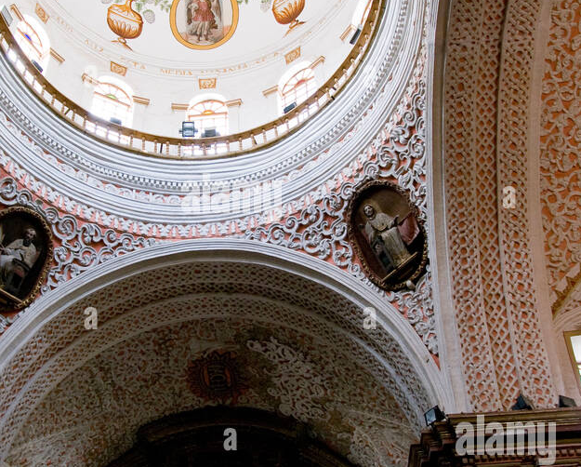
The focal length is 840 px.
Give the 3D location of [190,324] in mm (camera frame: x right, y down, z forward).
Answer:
(-1619, 1456, 13358)

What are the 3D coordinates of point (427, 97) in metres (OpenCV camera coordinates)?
(1.81, -1.82, 11.38)

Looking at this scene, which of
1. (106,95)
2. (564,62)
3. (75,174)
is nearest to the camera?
(564,62)

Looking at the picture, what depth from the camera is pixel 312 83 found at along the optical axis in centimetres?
1546

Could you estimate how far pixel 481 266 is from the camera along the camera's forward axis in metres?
11.4

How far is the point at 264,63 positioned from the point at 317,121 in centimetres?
309

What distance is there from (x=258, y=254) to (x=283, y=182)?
5.06 ft

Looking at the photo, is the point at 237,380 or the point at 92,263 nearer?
the point at 92,263

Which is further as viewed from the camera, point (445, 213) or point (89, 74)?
point (89, 74)

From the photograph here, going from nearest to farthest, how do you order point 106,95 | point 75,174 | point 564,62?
point 564,62
point 75,174
point 106,95

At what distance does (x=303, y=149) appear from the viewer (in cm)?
1366

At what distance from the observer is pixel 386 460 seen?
13583 mm

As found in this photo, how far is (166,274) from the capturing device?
1265 centimetres

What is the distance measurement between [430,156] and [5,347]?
6.36 metres

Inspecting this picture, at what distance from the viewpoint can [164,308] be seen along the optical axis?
1301 centimetres

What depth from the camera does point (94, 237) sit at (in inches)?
491

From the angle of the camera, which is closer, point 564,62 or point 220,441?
point 564,62

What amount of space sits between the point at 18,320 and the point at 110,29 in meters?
7.02

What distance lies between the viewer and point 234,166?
557 inches

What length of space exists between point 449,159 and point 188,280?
432 centimetres

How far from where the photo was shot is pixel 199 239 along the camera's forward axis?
12.7 m

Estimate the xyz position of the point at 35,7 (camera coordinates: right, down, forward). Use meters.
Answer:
(-4.64, -4.11, 15.02)

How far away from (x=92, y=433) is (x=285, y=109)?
6750 millimetres
